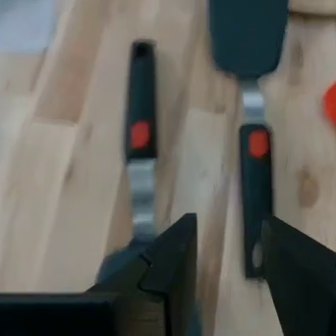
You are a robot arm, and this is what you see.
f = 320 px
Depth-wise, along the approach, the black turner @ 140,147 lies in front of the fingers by 0.13 meters.
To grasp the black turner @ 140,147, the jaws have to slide left.
